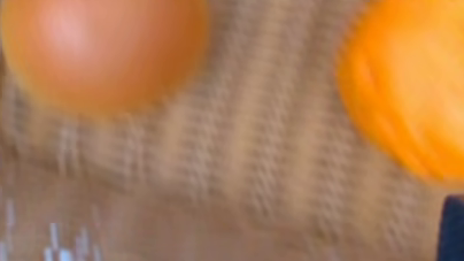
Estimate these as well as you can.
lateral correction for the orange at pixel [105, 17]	left
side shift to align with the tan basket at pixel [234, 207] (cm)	right: 3.0
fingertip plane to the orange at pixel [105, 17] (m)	0.101
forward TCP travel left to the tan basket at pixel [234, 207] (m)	0.130
